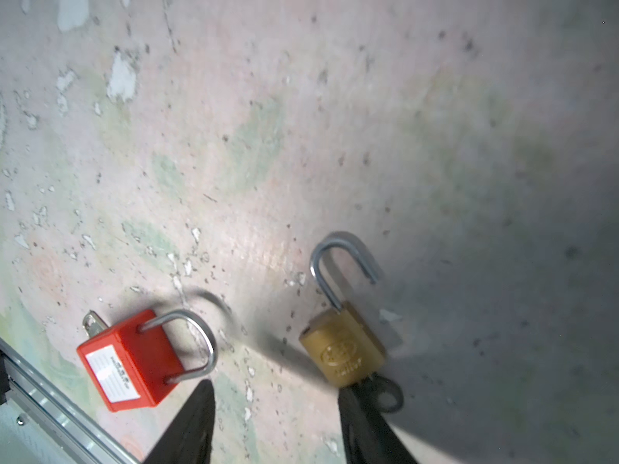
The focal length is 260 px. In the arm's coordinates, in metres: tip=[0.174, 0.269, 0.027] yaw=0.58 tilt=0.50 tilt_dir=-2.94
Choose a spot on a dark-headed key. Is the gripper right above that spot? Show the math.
Dark-headed key: at (387, 395)
Going straight down, the gripper lands at: (286, 366)
Offset right in the image ≈ 0.038 m
Offset up in the image ≈ 0.003 m
Image right, in the arm's axes = (cos(yaw), sin(yaw)) = (cos(0.58), sin(0.58)) = (0.836, 0.548)
Image up, in the arm's axes = (-sin(yaw), cos(yaw)) = (-0.548, 0.836)
Move = offset right × image right + offset up × image up = 0.038 × (0.836, 0.548) + 0.003 × (-0.548, 0.836) = (0.030, 0.023) m
New position = tip + move = (0.174, 0.269) + (0.030, 0.023) = (0.204, 0.292) m
Length of the move = √(0.030² + 0.023²) = 0.038 m
Lined up (within 0.02 m)? 0.038 ≥ 0.02, so no
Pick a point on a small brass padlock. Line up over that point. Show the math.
Small brass padlock: at (341, 348)
Going straight down, the gripper lands at: (286, 366)
Offset right in the image ≈ 0.023 m
Offset up in the image ≈ 0.021 m
Image right, in the arm's axes = (cos(yaw), sin(yaw)) = (cos(0.58), sin(0.58)) = (0.836, 0.548)
Image up, in the arm's axes = (-sin(yaw), cos(yaw)) = (-0.548, 0.836)
Move = offset right × image right + offset up × image up = 0.023 × (0.836, 0.548) + 0.021 × (-0.548, 0.836) = (0.008, 0.030) m
New position = tip + move = (0.174, 0.269) + (0.008, 0.030) = (0.182, 0.299) m
Length of the move = √(0.008² + 0.030²) = 0.031 m
Lined up before moving (within 0.02 m)? 0.031 ≥ 0.02, so no
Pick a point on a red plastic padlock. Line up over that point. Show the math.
Red plastic padlock: at (132, 362)
Going straight down, the gripper lands at: (286, 366)
Offset right in the image ≈ -0.066 m
Offset up in the image ≈ -0.007 m
Image right, in the arm's axes = (cos(yaw), sin(yaw)) = (cos(0.58), sin(0.58)) = (0.836, 0.548)
Image up, in the arm's axes = (-sin(yaw), cos(yaw)) = (-0.548, 0.836)
Move = offset right × image right + offset up × image up = -0.066 × (0.836, 0.548) + (-0.007) × (-0.548, 0.836) = (-0.051, -0.042) m
New position = tip + move = (0.174, 0.269) + (-0.051, -0.042) = (0.123, 0.227) m
Length of the move = √((-0.051)² + (-0.042)²) = 0.066 m
Lined up before moving (within 0.02 m)? 0.066 ≥ 0.02, so no
